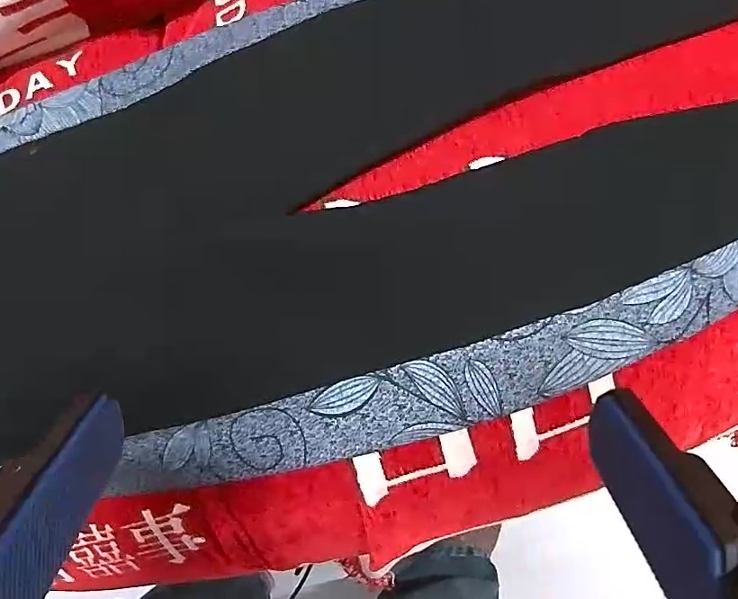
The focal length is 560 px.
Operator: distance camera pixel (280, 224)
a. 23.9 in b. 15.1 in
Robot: b.
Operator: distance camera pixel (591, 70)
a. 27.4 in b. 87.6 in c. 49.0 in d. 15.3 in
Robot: d.
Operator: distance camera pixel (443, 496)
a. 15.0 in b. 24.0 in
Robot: a.
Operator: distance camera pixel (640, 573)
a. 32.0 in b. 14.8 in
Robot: a.
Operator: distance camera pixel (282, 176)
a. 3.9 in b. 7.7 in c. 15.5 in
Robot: c.
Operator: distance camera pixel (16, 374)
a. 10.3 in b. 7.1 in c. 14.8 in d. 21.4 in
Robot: c.
